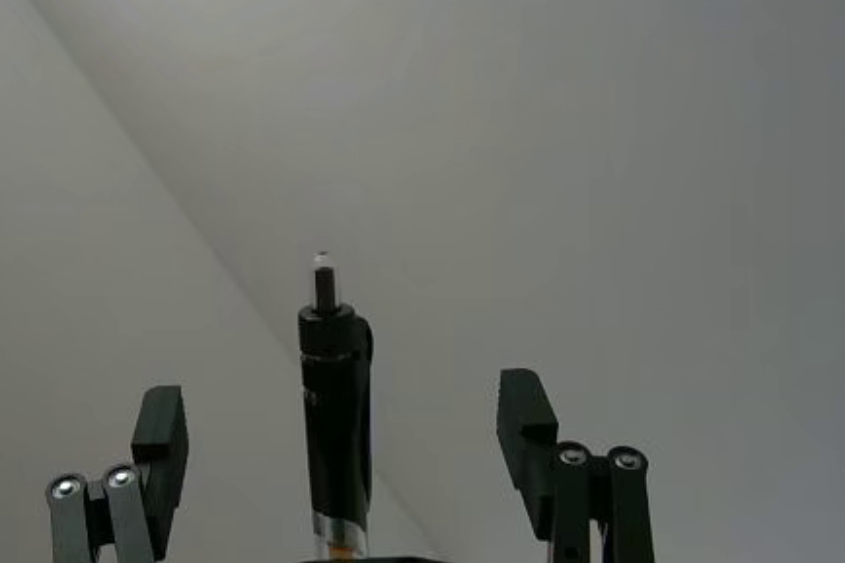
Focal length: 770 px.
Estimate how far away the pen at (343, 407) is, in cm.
16.3
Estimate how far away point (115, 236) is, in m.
0.881
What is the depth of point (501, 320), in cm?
58.1
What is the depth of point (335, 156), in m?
0.624
